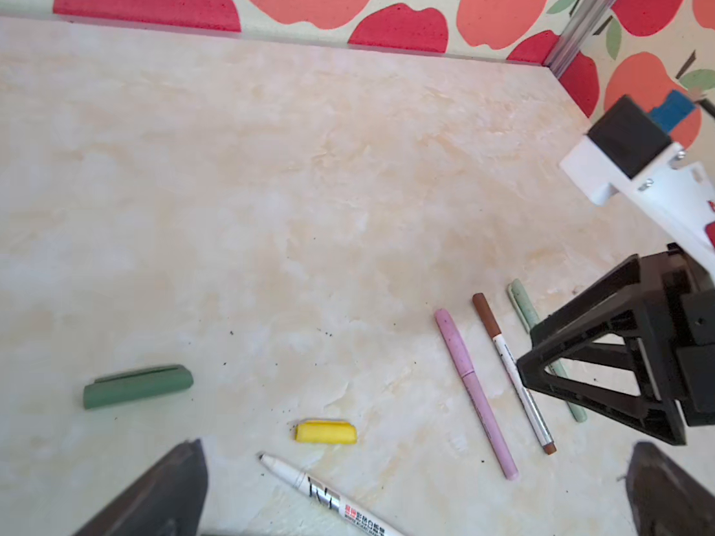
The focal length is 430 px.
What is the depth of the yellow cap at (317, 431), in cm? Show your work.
Actual size ~ 4.2 cm
Edge pixels: (296, 430), (357, 433)
Size in the image = sqrt((357 - 296)**2 + (433 - 430)**2) = 61 px
Distance = focal length * actual size / size in the image = 430 * 4.2 / 61 = 29.6 cm
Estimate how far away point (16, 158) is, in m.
0.331
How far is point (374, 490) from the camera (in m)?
0.302
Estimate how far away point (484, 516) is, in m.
0.321
